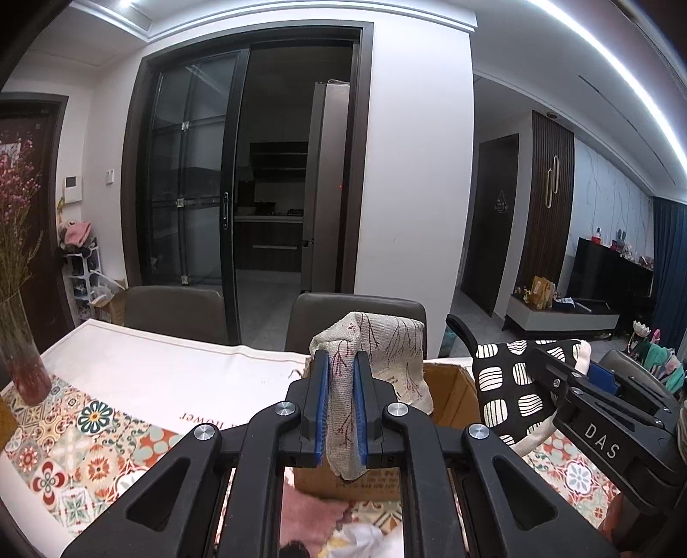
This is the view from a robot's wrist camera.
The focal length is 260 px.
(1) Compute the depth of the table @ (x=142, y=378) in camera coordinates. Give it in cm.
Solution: 44.5 centimeters.
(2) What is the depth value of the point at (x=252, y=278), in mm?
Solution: 3205 millimeters.
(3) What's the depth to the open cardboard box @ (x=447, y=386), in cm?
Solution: 36.8 centimeters.
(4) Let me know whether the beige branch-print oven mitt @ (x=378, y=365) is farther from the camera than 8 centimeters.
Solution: Yes.
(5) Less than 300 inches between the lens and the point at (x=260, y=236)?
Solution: Yes.
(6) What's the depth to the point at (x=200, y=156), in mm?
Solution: 1270 millimeters.
